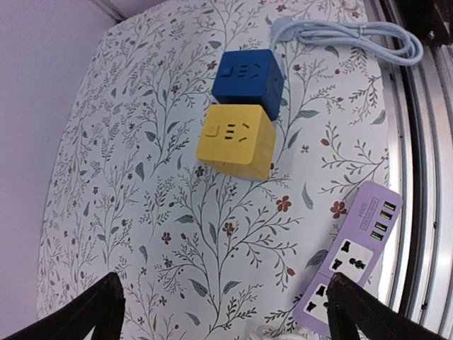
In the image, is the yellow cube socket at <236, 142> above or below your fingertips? above
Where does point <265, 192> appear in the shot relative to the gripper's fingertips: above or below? above
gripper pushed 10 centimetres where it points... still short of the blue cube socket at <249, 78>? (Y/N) Y
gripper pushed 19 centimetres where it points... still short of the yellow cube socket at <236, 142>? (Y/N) N
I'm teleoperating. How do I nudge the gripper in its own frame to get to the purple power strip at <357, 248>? 12.5 centimetres to the right, 6.6 centimetres down and 8.4 centimetres forward
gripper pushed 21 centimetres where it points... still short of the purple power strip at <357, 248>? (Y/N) N
